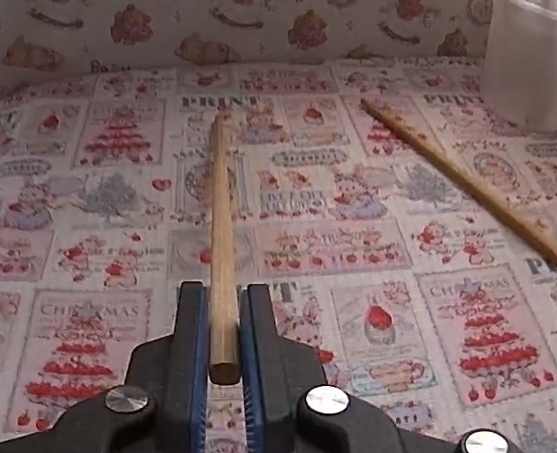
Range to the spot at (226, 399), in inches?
Estimated at 7.6 in.
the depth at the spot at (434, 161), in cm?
Looks like 31.0 cm.
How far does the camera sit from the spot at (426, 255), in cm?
It's 25.3 cm away.
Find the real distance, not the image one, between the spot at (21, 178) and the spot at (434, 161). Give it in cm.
~24.9 cm
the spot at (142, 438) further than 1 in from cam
yes
